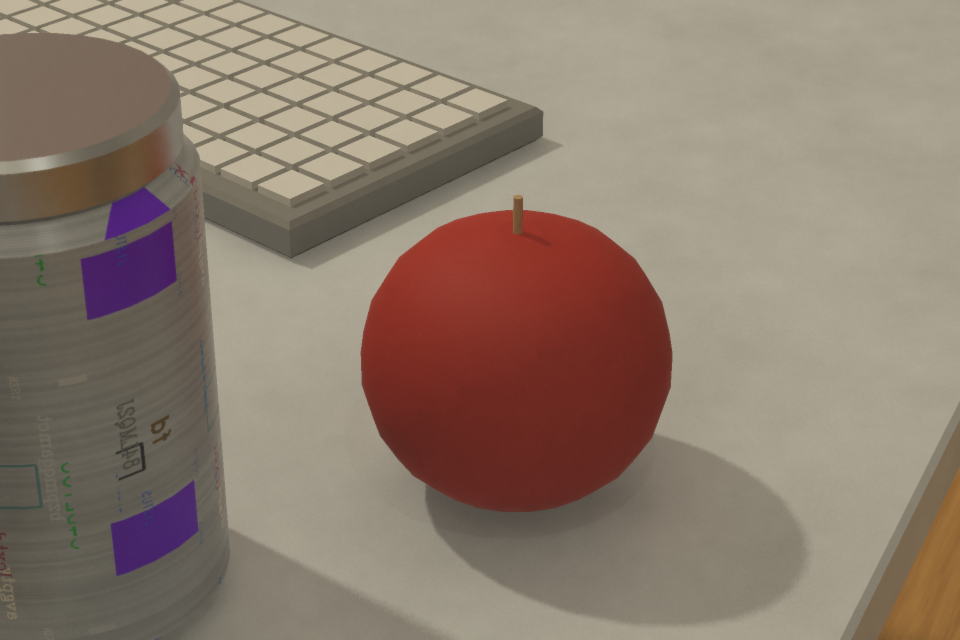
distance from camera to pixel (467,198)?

70.4 centimetres.

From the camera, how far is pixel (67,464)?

44.7 centimetres.

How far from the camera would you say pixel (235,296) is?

64.2 centimetres.

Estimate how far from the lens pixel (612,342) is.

50.0 centimetres.

